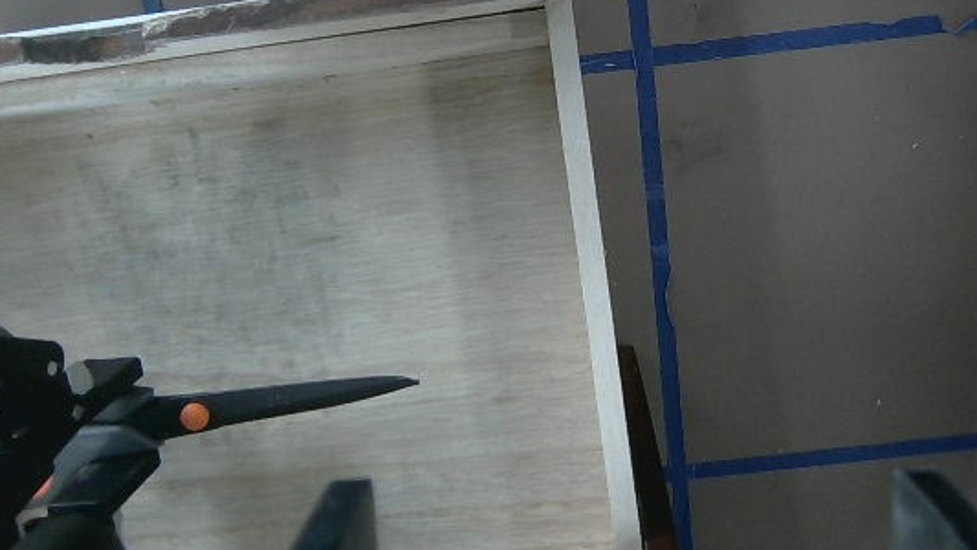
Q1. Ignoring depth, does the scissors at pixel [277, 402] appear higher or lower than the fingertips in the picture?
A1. Higher.

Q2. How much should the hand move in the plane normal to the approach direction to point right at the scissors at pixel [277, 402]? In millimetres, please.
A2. 115 mm left, 34 mm down.

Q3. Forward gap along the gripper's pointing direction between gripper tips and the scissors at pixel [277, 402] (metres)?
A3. 0.141 m.

